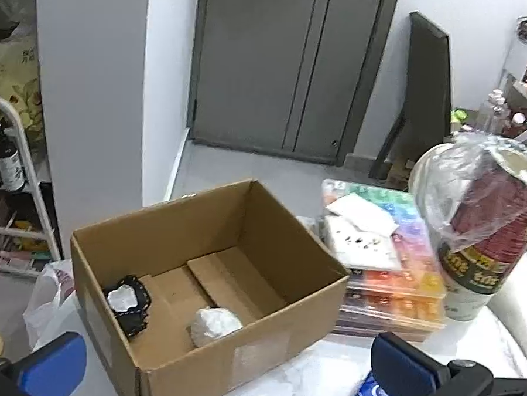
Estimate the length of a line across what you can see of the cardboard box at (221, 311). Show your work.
True size ≈ 18.2 cm
Opposite edges: (165, 203), (255, 377)
Size in the image = sqrt((255 - 165)^2 + (377 - 203)^2) = 196 px
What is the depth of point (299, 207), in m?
1.79
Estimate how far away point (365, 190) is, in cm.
55.7
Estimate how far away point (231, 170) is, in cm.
191.0
